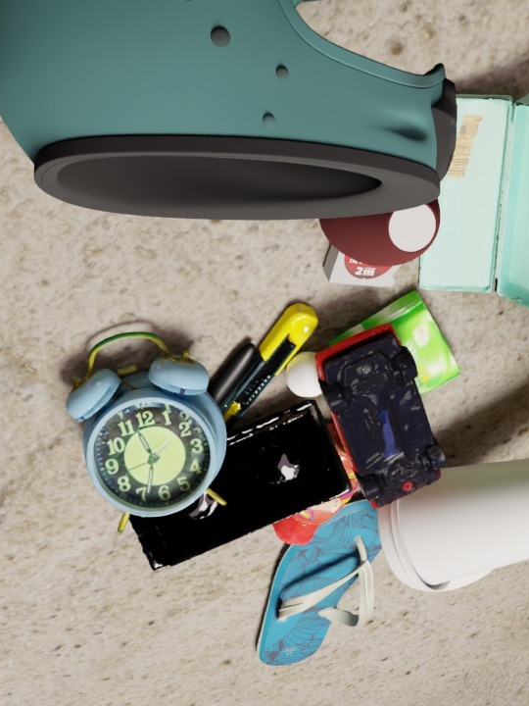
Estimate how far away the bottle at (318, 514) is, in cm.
88.7
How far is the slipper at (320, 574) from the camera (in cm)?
101.1
